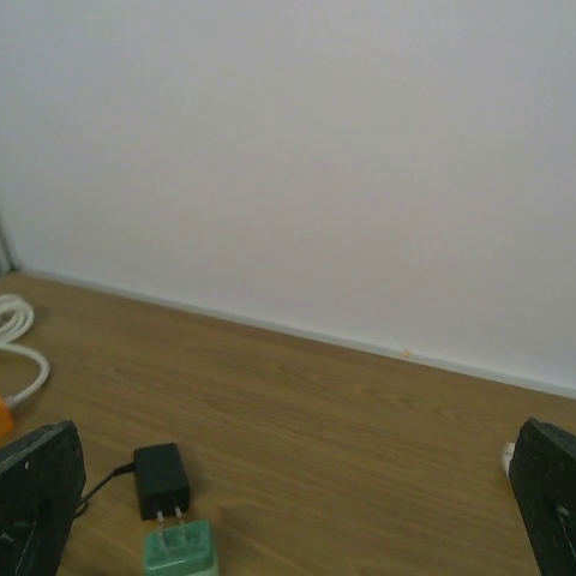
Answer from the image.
- To grasp the black adapter at (162, 483), what opening width is needed? In inches, please.
- 1.4 inches
- Measure longest side of the black adapter at (162, 483). In inches, please.
- 2.1 inches
- How far does the camera sit from the black adapter at (162, 483)? In inches, please.
- 13.5 inches
- Can you tell how far the green plug at (180, 551) is from the camera? In inches, please.
- 11.0 inches
